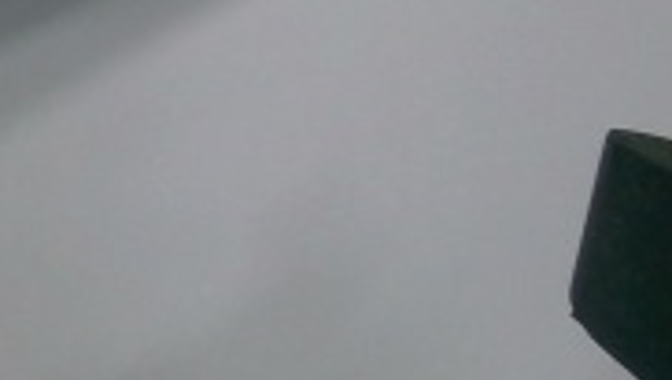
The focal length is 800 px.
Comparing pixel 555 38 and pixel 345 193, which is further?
pixel 555 38

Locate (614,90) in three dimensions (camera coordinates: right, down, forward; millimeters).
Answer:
(72, -27, 232)

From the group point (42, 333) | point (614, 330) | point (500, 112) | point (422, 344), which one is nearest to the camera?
point (614, 330)

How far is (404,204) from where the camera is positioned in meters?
0.192

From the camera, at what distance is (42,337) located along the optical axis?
150mm

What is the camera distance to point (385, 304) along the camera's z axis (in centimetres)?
17.5

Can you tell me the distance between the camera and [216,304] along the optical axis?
164mm

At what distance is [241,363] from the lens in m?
0.158

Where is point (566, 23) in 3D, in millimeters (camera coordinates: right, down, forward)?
(63, -47, 245)

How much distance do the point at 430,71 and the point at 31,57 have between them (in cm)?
10.4

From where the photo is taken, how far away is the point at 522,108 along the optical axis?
220 mm

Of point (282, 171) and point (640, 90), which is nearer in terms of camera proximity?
point (282, 171)

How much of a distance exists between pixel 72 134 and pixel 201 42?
0.150ft

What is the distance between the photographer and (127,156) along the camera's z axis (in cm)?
18.0

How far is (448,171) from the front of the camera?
0.201 metres

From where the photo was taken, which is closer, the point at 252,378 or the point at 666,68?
the point at 252,378

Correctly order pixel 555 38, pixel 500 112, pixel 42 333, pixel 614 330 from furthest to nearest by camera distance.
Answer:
pixel 555 38
pixel 500 112
pixel 42 333
pixel 614 330

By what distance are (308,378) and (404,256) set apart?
0.038 m

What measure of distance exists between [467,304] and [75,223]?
0.280 feet

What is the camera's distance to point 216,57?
0.206m

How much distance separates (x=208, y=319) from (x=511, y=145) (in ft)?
0.301

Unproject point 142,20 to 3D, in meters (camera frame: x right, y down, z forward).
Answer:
(-0.051, -0.045, 0.208)
